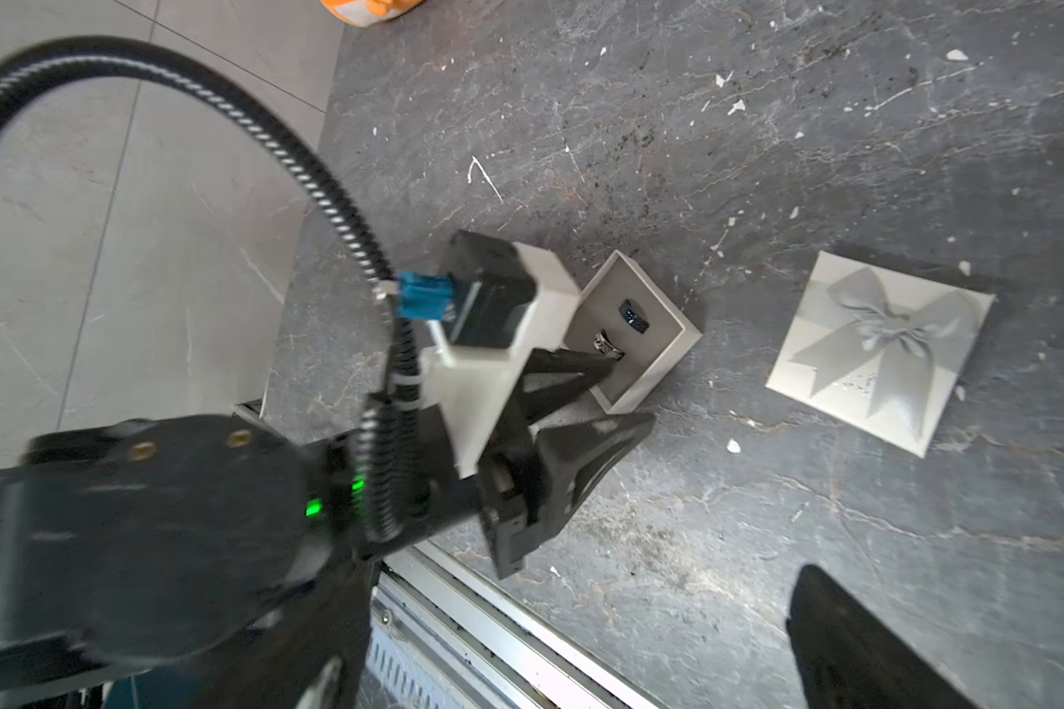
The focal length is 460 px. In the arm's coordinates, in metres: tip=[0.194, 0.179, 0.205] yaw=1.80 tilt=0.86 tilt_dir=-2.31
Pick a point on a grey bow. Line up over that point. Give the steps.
Grey bow: pixel (919, 341)
Spot straight below the gripper: (783, 488)
Error right in the image ≈ 0.071 m
Error up in the image ≈ 0.072 m
Image right, in the arm's axes = (cos(yaw), sin(yaw)) = (cos(1.80), sin(1.80)) = (-0.227, 0.974)
Image up, in the arm's axes = (-sin(yaw), cos(yaw)) = (-0.974, -0.227)
Move = error right × image right + error up × image up = 0.071 × (-0.227, 0.974) + 0.072 × (-0.974, -0.227) = (-0.086, 0.053) m
Goal = tip + move = (0.194, 0.179) + (-0.086, 0.053) = (0.108, 0.232) m
Distance to move = √((-0.086)² + 0.053²) = 0.101 m
Lined up before the move (within 0.02 m)? 0.101 ≥ 0.02, so no
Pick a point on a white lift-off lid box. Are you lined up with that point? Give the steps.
White lift-off lid box: pixel (657, 349)
Spot straight below the gripper: (783, 488)
Error right in the image ≈ -0.068 m
Error up in the image ≈ 0.078 m
Image right, in the arm's axes = (cos(yaw), sin(yaw)) = (cos(1.80), sin(1.80)) = (-0.227, 0.974)
Image up, in the arm's axes = (-sin(yaw), cos(yaw)) = (-0.974, -0.227)
Move = error right × image right + error up × image up = -0.068 × (-0.227, 0.974) + 0.078 × (-0.974, -0.227) = (-0.061, -0.084) m
Goal = tip + move = (0.194, 0.179) + (-0.061, -0.084) = (0.133, 0.095) m
Distance to move = √((-0.061)² + (-0.084)²) = 0.104 m
Lined up (within 0.02 m)? 0.104 ≥ 0.02, so no
